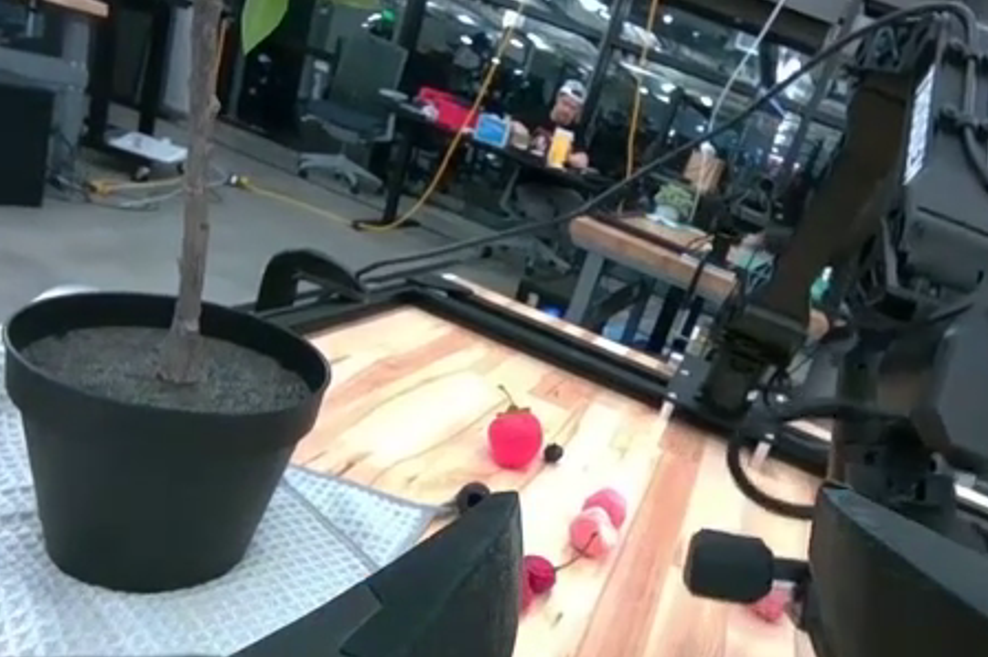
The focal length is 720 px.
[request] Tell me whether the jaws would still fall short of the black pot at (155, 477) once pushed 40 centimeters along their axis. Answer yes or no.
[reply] no
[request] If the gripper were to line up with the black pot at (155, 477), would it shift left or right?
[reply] left
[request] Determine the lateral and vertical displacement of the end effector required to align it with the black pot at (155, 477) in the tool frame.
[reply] 18.1 centimeters left / 6.8 centimeters down
